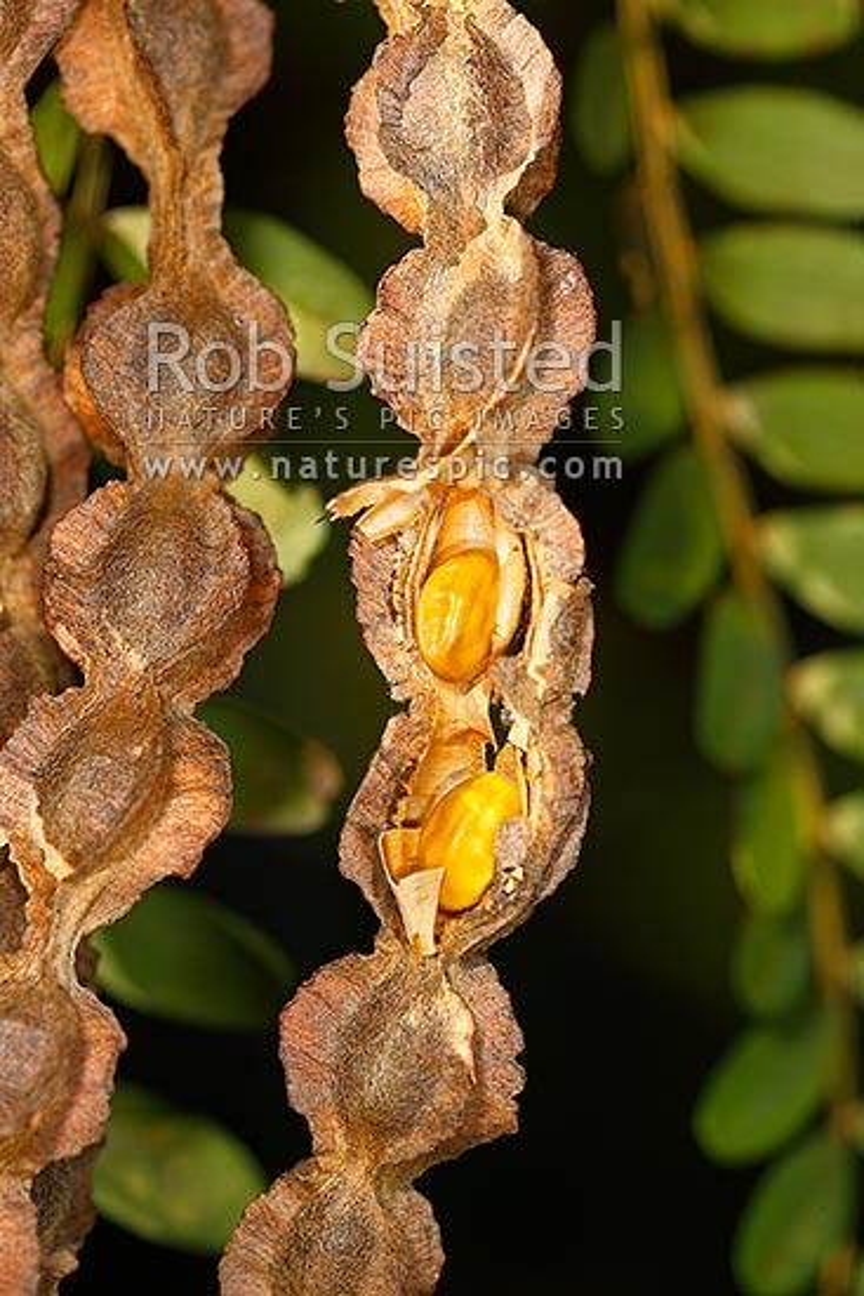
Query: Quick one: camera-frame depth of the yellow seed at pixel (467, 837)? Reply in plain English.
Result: The yellow seed at pixel (467, 837) sits about 6.9 in away.
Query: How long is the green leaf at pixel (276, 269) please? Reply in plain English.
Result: About 0.7 in.
